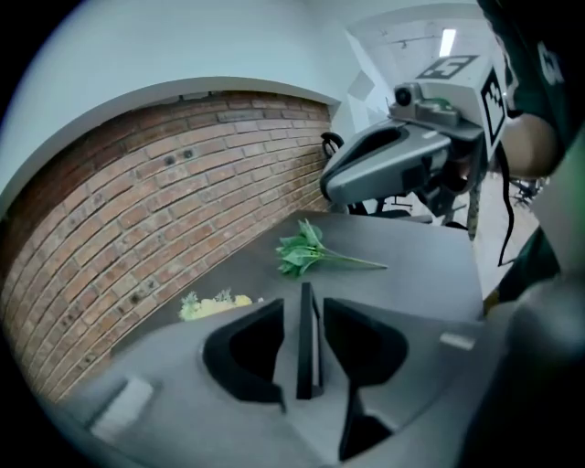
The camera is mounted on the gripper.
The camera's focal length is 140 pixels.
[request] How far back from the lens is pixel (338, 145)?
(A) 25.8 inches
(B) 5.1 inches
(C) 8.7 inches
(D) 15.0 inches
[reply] (A) 25.8 inches
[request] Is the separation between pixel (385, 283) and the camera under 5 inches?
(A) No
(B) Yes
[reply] (A) No
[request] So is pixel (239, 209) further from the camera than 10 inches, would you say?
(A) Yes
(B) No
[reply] (A) Yes
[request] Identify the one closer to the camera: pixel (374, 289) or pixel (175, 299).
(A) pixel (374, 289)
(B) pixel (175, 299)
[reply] (A) pixel (374, 289)
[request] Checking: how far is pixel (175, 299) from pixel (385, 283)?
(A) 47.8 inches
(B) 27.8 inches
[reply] (B) 27.8 inches
